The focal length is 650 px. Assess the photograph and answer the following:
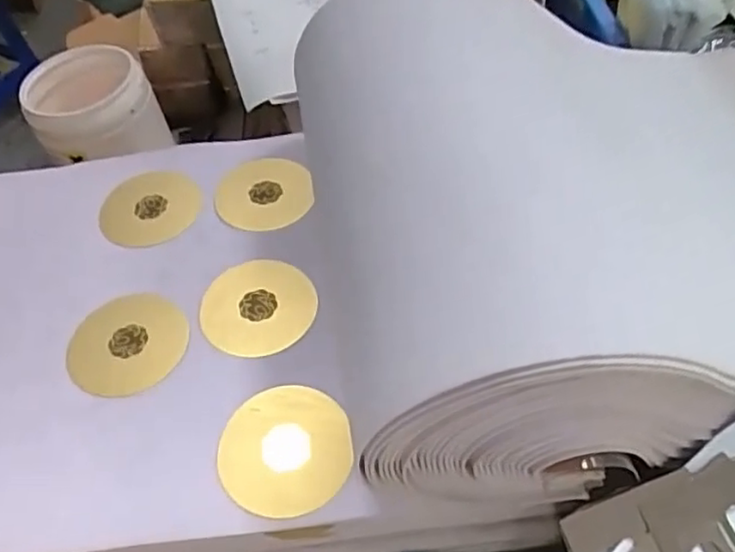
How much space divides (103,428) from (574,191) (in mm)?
340

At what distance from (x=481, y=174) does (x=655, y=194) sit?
121 mm

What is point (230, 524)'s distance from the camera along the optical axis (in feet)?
0.898

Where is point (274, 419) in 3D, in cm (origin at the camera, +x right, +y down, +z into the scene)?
(-4.3, 6.6, 30.2)

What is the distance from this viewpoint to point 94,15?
0.759 metres

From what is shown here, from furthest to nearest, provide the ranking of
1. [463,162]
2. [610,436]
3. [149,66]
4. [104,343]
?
1. [149,66]
2. [463,162]
3. [104,343]
4. [610,436]

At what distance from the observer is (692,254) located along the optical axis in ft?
1.539

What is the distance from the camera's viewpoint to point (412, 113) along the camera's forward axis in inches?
16.47

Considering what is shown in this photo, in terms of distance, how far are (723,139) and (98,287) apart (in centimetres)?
39.8

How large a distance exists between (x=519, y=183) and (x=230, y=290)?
228mm

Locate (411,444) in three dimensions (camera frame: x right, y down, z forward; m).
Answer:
(0.015, 0.058, 0.225)

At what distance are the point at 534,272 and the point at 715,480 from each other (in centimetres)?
23.6

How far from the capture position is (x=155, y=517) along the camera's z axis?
0.277 meters

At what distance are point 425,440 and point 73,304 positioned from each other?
216 millimetres

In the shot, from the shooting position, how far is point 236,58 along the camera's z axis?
543 mm

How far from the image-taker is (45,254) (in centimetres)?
37.4

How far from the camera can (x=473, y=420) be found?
22.0 cm

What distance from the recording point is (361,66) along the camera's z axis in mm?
384

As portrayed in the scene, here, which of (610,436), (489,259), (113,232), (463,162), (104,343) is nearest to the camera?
(610,436)

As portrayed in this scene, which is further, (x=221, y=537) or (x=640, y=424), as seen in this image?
(x=221, y=537)

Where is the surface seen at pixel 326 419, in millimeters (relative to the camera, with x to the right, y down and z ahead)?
(-19, 65, 298)

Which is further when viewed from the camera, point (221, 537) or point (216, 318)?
point (216, 318)

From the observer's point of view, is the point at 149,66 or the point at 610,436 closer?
the point at 610,436
